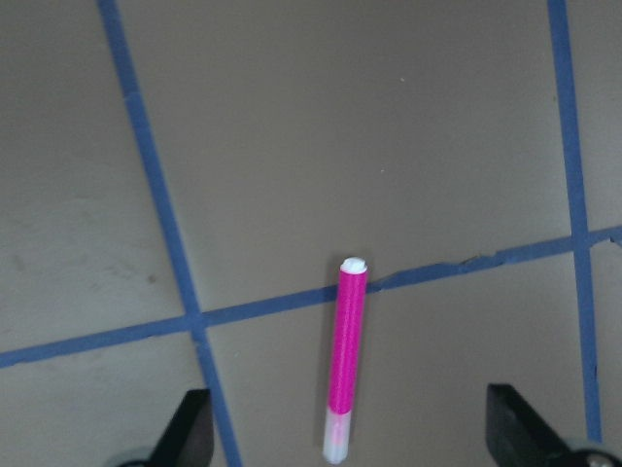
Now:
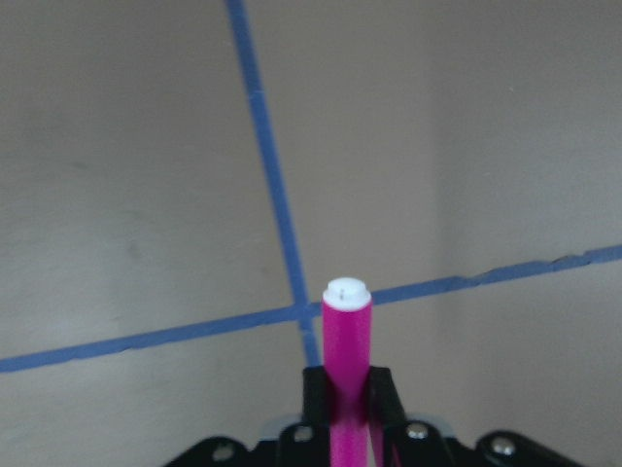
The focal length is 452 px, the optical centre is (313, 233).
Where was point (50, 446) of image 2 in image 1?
out of view
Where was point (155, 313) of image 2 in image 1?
[42, 326]
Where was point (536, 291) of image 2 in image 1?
[446, 295]
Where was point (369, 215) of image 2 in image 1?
[256, 219]
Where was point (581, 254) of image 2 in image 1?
[492, 254]
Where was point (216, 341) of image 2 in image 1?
[107, 353]
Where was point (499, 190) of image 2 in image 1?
[394, 188]
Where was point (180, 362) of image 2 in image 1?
[72, 375]
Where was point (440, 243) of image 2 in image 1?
[335, 247]
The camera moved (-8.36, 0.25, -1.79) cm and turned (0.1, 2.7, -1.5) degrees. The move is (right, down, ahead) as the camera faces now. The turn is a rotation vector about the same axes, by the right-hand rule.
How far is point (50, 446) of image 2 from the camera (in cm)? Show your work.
Match in image 1: out of view, so can't triangulate
Estimated depth ≈ 31.1 cm
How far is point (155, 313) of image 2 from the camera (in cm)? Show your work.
Match in image 1: (42, 326)
Lens distortion: small
Without the rotation = (42, 326) rotated by (-0.1, -2.7, 1.5) degrees = (10, 322)
Parallax in x = 10 - 155 = -145 px
Pixels from centre = 10 - 313 = -303 px
Depth = (focal length × move right - pixels from centre × move ahead) / parallax = (452 × (-8.36) - (-303) × (-1.79)) / (-145) = (-3778.72 - 542.37) / (-145) = -4321.09 / (-145) = 29.8 cm
